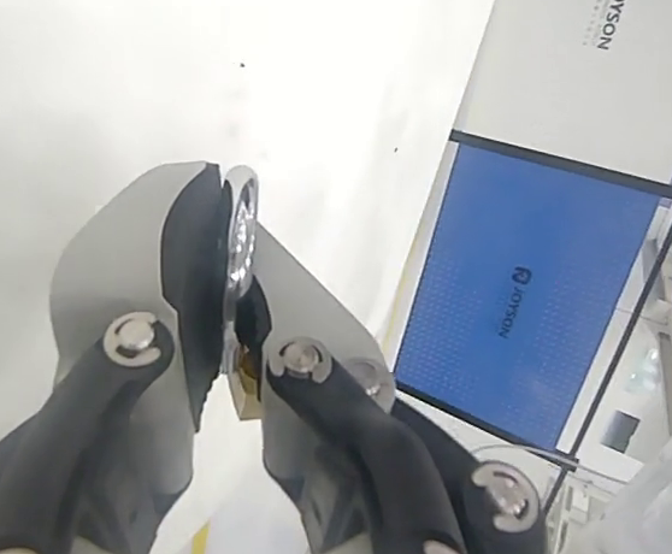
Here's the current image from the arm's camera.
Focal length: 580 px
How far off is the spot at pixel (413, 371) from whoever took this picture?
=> 3.74 m
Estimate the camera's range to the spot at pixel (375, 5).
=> 0.28 m
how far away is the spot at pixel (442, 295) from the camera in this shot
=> 3.46 m
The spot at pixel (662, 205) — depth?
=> 2.82 m
